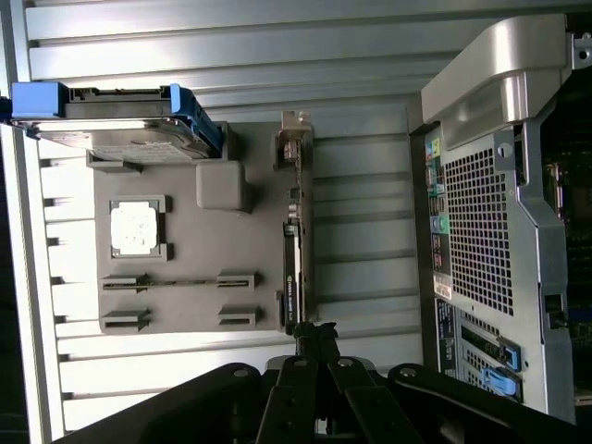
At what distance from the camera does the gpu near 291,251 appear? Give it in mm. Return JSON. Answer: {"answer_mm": 288}
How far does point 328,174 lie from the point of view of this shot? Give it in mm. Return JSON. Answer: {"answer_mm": 368}
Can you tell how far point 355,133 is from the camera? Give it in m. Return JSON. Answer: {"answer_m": 0.367}
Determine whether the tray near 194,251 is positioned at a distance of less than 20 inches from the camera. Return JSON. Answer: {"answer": true}
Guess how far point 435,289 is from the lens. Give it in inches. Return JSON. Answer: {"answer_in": 13.8}
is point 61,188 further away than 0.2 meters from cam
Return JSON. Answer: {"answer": true}
